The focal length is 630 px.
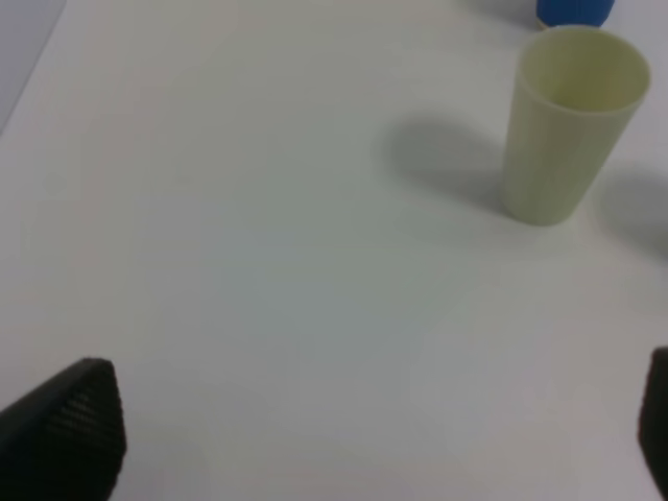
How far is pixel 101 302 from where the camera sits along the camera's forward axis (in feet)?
1.260

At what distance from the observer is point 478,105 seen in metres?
0.489

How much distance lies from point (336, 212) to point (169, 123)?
15.6cm

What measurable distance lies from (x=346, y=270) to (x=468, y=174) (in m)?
0.119

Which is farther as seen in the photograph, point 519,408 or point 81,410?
point 519,408

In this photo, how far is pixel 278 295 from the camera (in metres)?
0.386

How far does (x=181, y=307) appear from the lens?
0.381m

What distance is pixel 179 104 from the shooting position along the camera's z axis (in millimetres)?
498

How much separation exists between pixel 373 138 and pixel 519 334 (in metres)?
0.185

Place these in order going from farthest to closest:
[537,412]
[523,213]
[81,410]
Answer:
1. [523,213]
2. [537,412]
3. [81,410]

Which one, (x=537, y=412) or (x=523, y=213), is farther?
(x=523, y=213)

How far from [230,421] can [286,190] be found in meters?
0.170

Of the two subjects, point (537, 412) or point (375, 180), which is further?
point (375, 180)

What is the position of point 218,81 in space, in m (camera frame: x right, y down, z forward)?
(-0.098, -0.139, 0.514)

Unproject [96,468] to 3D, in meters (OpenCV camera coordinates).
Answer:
(-0.043, 0.038, 0.113)

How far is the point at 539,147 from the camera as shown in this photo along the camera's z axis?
1.142 ft

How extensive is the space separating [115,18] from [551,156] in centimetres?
41.7

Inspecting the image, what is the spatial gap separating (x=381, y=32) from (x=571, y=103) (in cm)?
22.3

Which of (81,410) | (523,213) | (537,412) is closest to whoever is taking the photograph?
(81,410)

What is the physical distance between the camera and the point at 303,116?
0.487 meters

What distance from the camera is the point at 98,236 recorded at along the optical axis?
416mm

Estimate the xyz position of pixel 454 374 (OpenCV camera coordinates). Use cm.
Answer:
(6.4, 6.7, 35.3)

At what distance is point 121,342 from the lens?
1.201 feet
